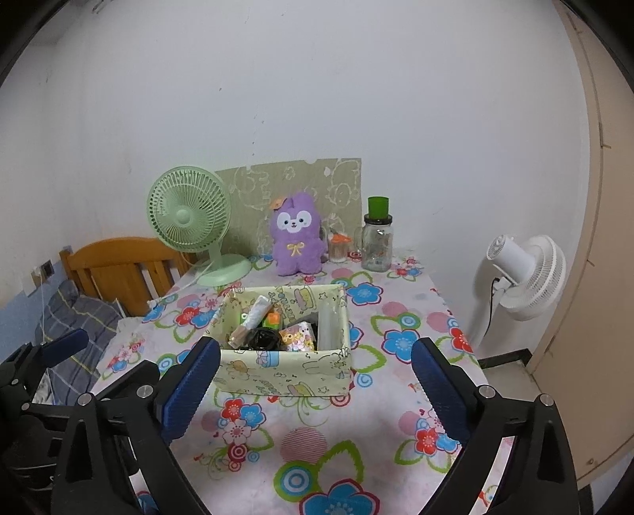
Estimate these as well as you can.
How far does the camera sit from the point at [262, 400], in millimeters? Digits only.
311
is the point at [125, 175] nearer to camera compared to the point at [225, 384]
nope
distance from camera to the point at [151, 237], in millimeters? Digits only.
732
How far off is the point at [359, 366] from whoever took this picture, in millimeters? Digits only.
358
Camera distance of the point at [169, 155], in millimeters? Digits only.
615
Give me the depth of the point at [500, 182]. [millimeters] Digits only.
594
